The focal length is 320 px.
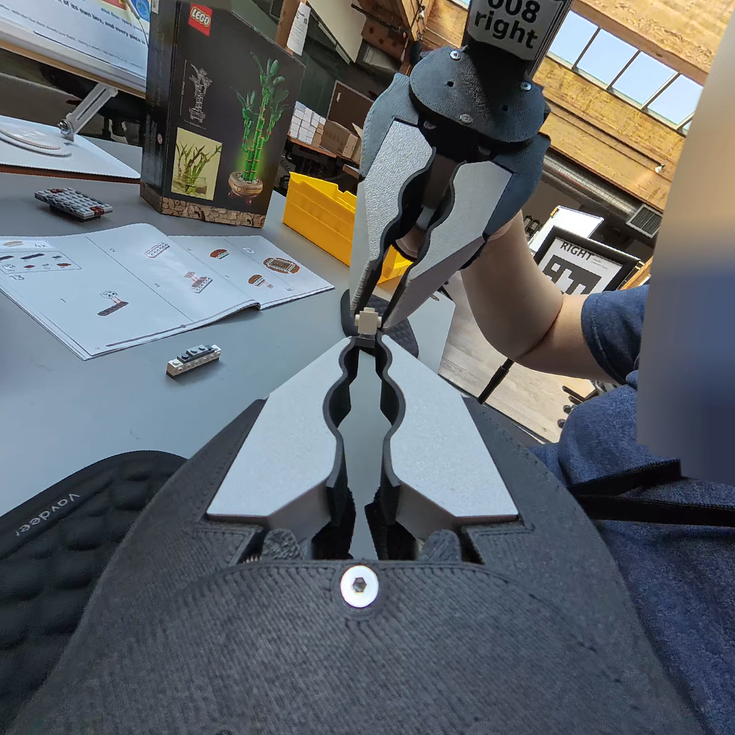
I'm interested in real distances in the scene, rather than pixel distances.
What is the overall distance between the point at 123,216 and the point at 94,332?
25.5 centimetres

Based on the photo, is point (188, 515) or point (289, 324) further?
point (289, 324)

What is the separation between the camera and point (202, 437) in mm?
235

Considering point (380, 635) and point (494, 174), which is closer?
point (380, 635)

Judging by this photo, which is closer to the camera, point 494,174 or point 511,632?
point 511,632

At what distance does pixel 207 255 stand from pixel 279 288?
0.342ft

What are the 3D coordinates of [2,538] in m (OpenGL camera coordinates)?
(-0.157, -0.074, -0.138)

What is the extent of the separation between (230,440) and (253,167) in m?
0.597

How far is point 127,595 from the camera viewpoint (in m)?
0.053

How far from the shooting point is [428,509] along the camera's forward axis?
0.066m

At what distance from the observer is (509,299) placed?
1.062 feet

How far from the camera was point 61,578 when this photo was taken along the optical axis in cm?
13.7

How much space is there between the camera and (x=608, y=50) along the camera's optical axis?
478.9 centimetres

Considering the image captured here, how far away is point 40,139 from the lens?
45.5 cm

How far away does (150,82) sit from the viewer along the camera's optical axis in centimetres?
41.2

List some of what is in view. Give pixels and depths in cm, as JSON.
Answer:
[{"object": "grey table", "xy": [74, 397], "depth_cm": 21.5}]

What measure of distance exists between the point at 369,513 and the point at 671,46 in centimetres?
504.0

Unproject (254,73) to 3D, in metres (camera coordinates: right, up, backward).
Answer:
(-0.159, 0.417, -0.447)
